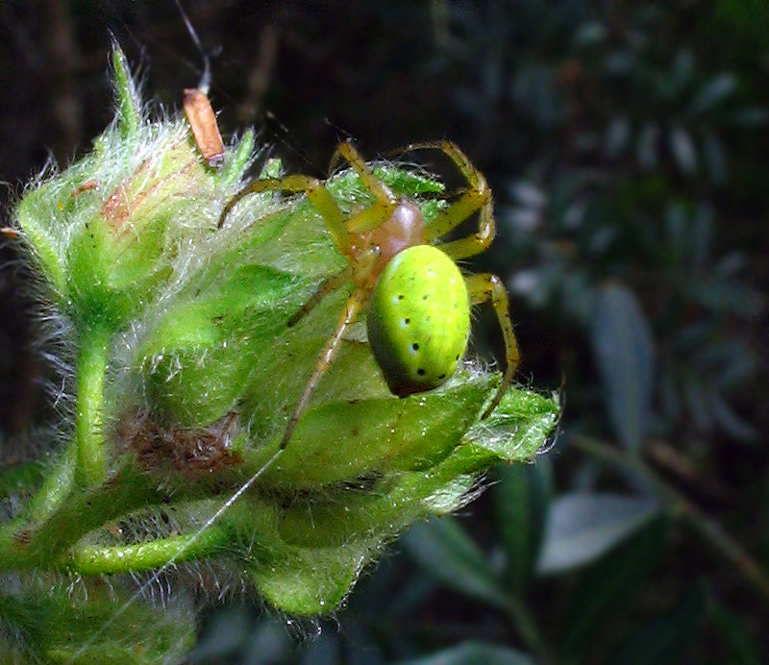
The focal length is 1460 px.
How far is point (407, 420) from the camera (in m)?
0.04
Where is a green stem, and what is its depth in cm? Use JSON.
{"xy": [144, 554], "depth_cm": 4.4}
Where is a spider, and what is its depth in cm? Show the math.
Position in the image: (403, 276)
Edges: (339, 146), (483, 417)
Span in pixels = sqrt((483 - 339)^2 + (417 - 146)^2) = 307 px
Physical span ≈ 1.1 cm
Distance from the camera = focal length * physical span / span in pixels = 1460 * 1.1 / 307 = 5.2 cm
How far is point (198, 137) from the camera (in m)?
0.05
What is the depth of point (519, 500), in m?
0.08
